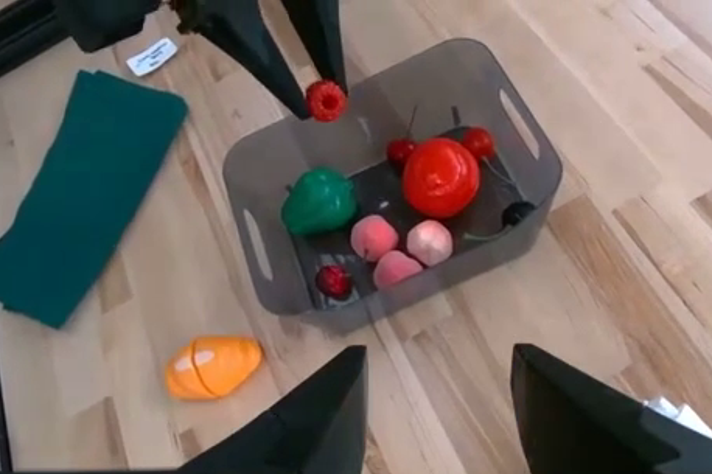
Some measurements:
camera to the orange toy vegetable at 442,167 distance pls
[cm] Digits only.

34.7

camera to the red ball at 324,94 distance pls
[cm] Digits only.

28.5

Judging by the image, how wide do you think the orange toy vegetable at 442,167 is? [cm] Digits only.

5.4

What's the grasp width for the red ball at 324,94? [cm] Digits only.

2.2

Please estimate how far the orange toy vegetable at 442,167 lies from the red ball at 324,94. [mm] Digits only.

99

